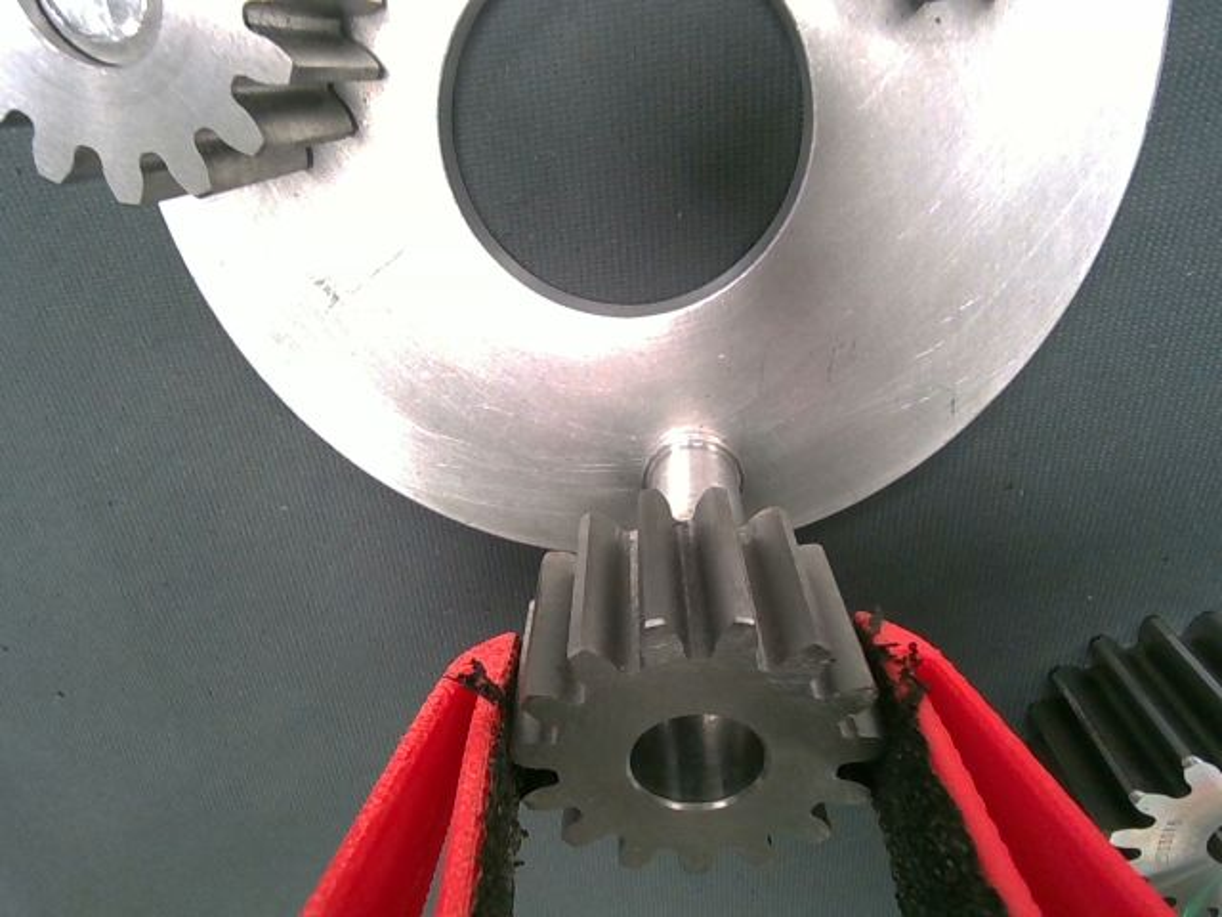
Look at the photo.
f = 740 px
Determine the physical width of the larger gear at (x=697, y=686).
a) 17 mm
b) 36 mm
b) 36 mm
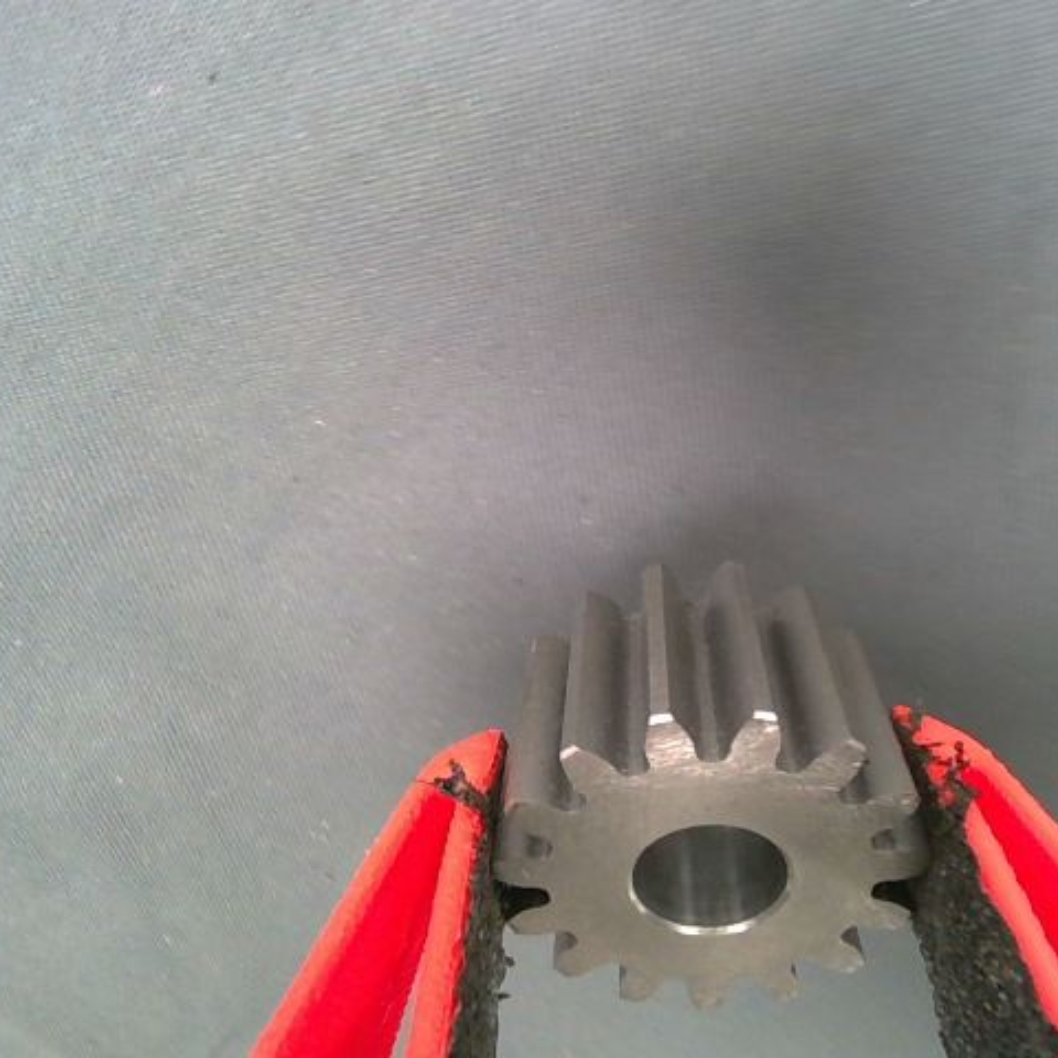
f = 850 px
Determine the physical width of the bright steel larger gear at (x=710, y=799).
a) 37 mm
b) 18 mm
a) 37 mm
